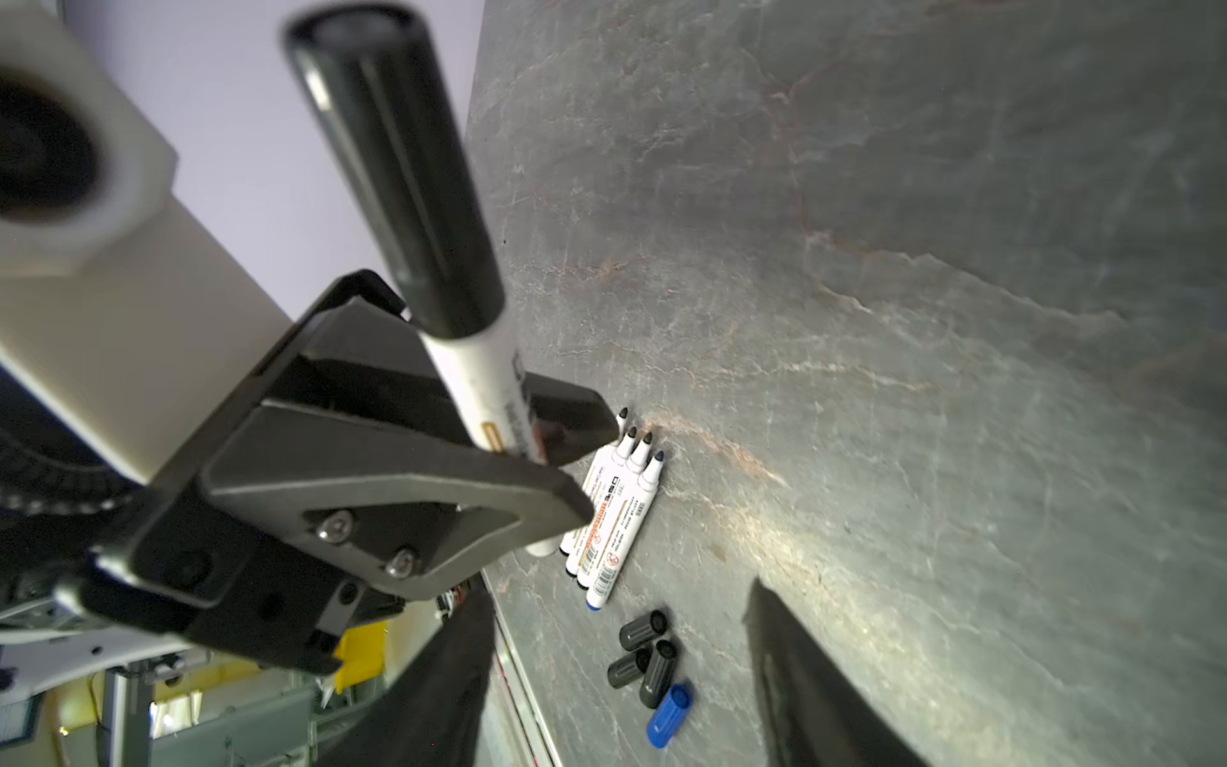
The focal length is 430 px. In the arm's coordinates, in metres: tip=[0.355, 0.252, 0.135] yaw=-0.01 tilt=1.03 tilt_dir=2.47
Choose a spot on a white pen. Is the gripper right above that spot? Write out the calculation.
White pen: at (641, 491)
Spot straight below the gripper: (861, 524)
Gap right in the picture ≈ -0.121 m
Gap up in the picture ≈ -0.003 m
Picture right, in the arm's axes = (cos(yaw), sin(yaw)) = (cos(-0.01), sin(-0.01)) = (1.000, -0.010)
Picture up, in the arm's axes = (-sin(yaw), cos(yaw)) = (0.010, 1.000)
Move = gap right × picture right + gap up × picture up = -0.121 × (1.000, -0.010) + (-0.003) × (0.010, 1.000) = (-0.121, -0.002) m
Goal = tip + move = (0.355, 0.252) + (-0.121, -0.002) = (0.234, 0.250) m
Length of the move = √((-0.121)² + (-0.002)²) = 0.121 m
Lined up (within 0.02 m)? 0.121 ≥ 0.02, so no
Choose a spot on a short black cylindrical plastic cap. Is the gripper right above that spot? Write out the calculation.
Short black cylindrical plastic cap: at (649, 627)
Spot straight below the gripper: (861, 524)
Gap right in the picture ≈ -0.114 m
Gap up in the picture ≈ -0.074 m
Picture right, in the arm's axes = (cos(yaw), sin(yaw)) = (cos(-0.01), sin(-0.01)) = (1.000, -0.010)
Picture up, in the arm's axes = (-sin(yaw), cos(yaw)) = (0.010, 1.000)
Move = gap right × picture right + gap up × picture up = -0.114 × (1.000, -0.010) + (-0.074) × (0.010, 1.000) = (-0.115, -0.073) m
Goal = tip + move = (0.355, 0.252) + (-0.115, -0.073) = (0.240, 0.179) m
Length of the move = √((-0.115)² + (-0.073)²) = 0.136 m
Lined up (within 0.02 m)? 0.136 ≥ 0.02, so no
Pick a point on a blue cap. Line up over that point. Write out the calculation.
Blue cap: at (675, 707)
Spot straight below the gripper: (861, 524)
Gap right in the picture ≈ -0.096 m
Gap up in the picture ≈ -0.106 m
Picture right, in the arm's axes = (cos(yaw), sin(yaw)) = (cos(-0.01), sin(-0.01)) = (1.000, -0.010)
Picture up, in the arm's axes = (-sin(yaw), cos(yaw)) = (0.010, 1.000)
Move = gap right × picture right + gap up × picture up = -0.096 × (1.000, -0.010) + (-0.106) × (0.010, 1.000) = (-0.097, -0.105) m
Goal = tip + move = (0.355, 0.252) + (-0.097, -0.105) = (0.258, 0.147) m
Length of the move = √((-0.097)² + (-0.105)²) = 0.143 m
Already lined up (within 0.02 m)? 0.143 ≥ 0.02, so no
